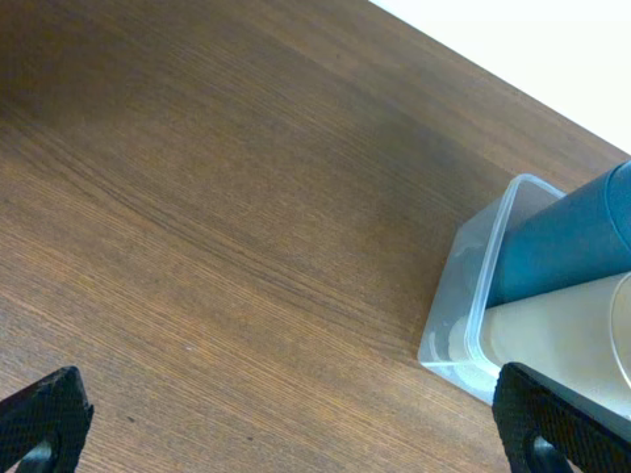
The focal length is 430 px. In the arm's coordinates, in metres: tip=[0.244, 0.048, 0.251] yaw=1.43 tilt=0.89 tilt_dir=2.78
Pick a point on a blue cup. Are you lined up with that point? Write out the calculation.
Blue cup: at (584, 229)
Where the gripper would land if it went straight down: (202, 409)
Offset right in the picture ≈ 0.243 m
Offset up in the picture ≈ 0.118 m
Picture right, in the arm's axes = (cos(yaw), sin(yaw)) = (cos(1.43), sin(1.43)) = (0.140, 0.990)
Picture up, in the arm's axes = (-sin(yaw), cos(yaw)) = (-0.990, 0.140)
Move = offset right × picture right + offset up × picture up = 0.243 × (0.140, 0.990) + 0.118 × (-0.990, 0.140) = (-0.083, 0.257) m
New position = tip + move = (0.244, 0.048) + (-0.083, 0.257) = (0.161, 0.305) m
Length of the move = √((-0.083)² + 0.257²) = 0.270 m
Lined up (within 0.02 m)? 0.270 ≥ 0.02, so no
